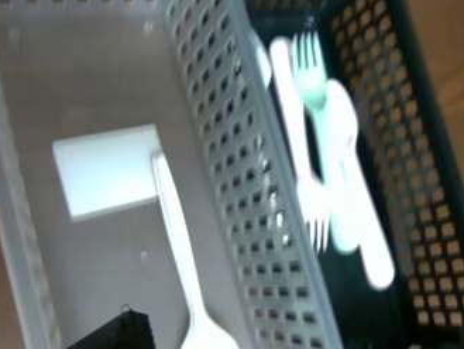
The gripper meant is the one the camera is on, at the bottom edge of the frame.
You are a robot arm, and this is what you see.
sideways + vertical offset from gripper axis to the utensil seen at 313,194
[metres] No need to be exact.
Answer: Right 0.01 metres, then down 0.08 metres.
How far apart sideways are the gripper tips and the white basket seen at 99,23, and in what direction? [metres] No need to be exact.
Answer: Left 0.13 metres.
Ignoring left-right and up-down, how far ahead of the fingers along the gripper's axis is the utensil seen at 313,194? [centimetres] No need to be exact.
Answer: 21 centimetres.
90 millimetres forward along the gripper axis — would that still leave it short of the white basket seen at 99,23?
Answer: Yes.
